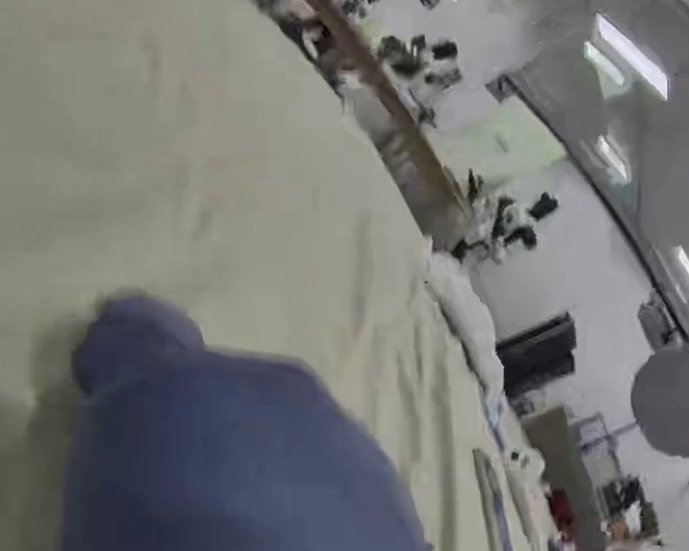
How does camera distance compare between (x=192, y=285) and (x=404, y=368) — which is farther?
(x=404, y=368)

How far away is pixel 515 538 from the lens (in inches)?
22.52

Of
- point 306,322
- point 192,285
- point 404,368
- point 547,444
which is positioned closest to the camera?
point 192,285

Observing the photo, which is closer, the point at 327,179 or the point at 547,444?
the point at 327,179

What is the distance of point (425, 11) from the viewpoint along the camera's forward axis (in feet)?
21.98

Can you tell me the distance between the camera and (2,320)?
3.85 inches

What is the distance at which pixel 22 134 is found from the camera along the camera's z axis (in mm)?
138

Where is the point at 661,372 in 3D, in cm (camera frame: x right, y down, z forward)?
(239.5, 54.3, 324.6)

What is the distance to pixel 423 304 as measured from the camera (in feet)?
2.14

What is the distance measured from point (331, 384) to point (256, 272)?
0.07m

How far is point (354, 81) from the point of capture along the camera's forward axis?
4.51 metres

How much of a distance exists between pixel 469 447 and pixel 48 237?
1.685 feet

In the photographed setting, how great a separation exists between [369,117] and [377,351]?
4863 mm

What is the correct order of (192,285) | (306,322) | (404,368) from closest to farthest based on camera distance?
1. (192,285)
2. (306,322)
3. (404,368)

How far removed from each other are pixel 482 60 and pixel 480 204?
3.51 metres

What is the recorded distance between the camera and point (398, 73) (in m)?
4.47

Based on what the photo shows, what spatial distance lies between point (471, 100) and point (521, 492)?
7258 millimetres

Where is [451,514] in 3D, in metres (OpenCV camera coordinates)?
(0.094, 0.185, 0.364)

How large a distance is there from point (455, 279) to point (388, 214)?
0.547 ft

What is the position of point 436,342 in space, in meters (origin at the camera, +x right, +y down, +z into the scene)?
(0.116, 0.079, 0.611)

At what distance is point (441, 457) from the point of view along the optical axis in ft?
1.31

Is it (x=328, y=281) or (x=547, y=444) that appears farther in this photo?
(x=547, y=444)

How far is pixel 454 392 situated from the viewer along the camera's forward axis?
58.9 centimetres
